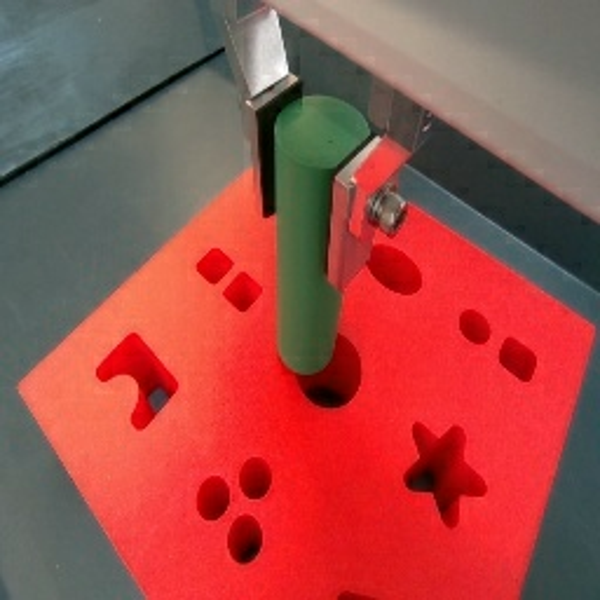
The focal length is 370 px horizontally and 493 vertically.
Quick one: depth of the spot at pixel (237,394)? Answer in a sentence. From the lens, the spot at pixel (237,394) is about 188 mm away.
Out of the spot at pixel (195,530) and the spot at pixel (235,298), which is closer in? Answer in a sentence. In this photo, of the spot at pixel (195,530) and the spot at pixel (235,298), the one closer to the camera is the spot at pixel (195,530).
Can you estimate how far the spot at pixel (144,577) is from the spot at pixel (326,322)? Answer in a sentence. The 3D distance between the spot at pixel (326,322) and the spot at pixel (144,577) comes to 112 mm.
